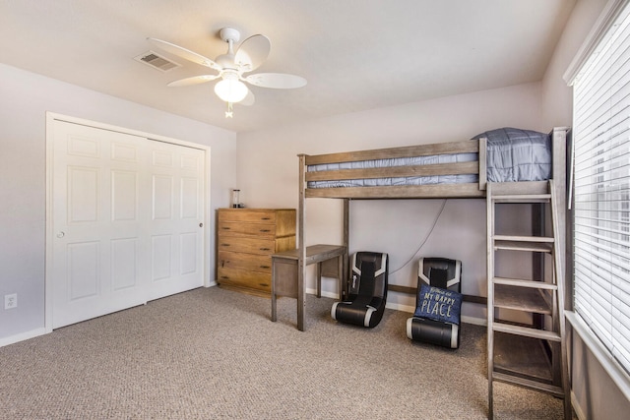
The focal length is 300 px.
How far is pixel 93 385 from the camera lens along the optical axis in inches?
81.3

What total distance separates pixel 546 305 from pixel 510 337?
92 cm

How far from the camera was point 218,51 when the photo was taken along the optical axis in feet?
7.78

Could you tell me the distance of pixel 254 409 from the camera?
72.3 inches

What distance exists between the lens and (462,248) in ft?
10.7

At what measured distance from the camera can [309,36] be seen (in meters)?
2.15

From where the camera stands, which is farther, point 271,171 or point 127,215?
point 271,171

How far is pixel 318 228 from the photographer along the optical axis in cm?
414

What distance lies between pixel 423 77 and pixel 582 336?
2321 mm

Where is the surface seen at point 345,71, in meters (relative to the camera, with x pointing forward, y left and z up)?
(2.71, -0.27, 1.25)

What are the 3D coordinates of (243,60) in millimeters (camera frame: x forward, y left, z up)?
(1923, 456, 956)

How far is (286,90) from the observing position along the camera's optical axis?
3.14 metres

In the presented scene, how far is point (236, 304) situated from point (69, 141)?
2512mm

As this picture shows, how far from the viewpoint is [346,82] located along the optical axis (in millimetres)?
2941

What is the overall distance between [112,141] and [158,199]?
86 cm

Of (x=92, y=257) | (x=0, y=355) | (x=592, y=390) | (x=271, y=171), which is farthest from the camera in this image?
(x=271, y=171)

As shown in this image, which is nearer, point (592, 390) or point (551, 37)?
point (592, 390)

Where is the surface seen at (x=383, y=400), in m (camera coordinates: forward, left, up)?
(1.93, -0.44, -1.23)

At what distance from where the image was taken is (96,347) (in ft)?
8.52

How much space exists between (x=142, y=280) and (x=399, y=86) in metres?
3.74

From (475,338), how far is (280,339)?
184 cm

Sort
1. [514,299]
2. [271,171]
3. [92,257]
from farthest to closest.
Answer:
[271,171] > [92,257] > [514,299]
